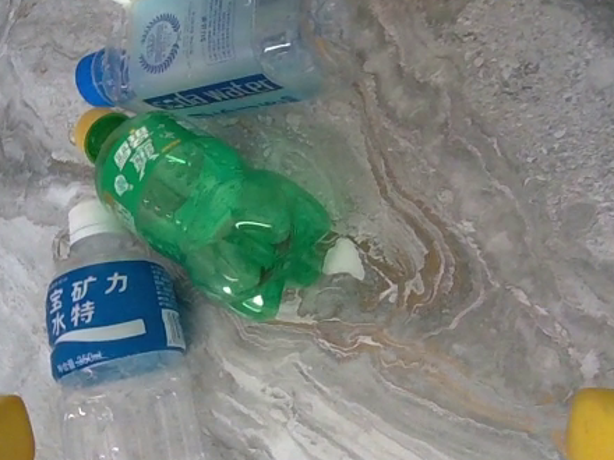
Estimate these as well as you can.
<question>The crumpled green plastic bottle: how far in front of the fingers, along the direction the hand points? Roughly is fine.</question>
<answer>about 13 cm</answer>
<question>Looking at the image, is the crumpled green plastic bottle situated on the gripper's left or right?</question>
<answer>left</answer>
